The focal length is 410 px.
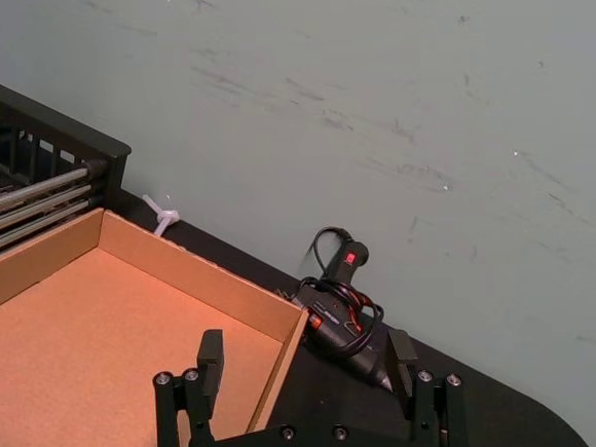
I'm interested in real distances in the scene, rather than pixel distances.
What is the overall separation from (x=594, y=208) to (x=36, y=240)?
1.447ft

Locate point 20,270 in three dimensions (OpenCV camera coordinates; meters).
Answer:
(-0.195, 0.033, 0.278)

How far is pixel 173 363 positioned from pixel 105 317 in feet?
0.21

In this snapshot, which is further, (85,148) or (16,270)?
(85,148)

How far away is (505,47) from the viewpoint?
0.32 meters

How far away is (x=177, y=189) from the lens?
0.45 meters

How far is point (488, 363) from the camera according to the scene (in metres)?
0.41

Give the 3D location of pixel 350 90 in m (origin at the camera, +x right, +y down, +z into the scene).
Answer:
(0.048, -0.120, 0.365)

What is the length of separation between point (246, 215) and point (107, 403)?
23.7cm

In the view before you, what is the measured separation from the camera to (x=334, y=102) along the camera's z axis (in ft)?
1.22

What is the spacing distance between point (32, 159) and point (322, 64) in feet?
0.91

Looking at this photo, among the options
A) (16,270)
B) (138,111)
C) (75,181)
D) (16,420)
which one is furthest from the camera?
(138,111)

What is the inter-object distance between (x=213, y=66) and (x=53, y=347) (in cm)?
28.2

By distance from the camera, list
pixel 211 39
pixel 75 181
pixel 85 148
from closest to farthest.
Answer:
1. pixel 75 181
2. pixel 85 148
3. pixel 211 39

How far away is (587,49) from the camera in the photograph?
0.31 metres

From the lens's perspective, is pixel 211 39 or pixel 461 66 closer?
pixel 461 66

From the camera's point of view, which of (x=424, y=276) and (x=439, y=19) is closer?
(x=439, y=19)

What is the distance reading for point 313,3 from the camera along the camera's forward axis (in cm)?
34.9

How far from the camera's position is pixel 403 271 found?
0.41 metres

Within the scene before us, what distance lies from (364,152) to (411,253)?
11.0cm

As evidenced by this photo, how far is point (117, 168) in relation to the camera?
0.34 metres

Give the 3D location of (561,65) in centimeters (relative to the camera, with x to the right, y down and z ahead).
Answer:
(20.5, -12.3, 31.4)

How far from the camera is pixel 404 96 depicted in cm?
35.4
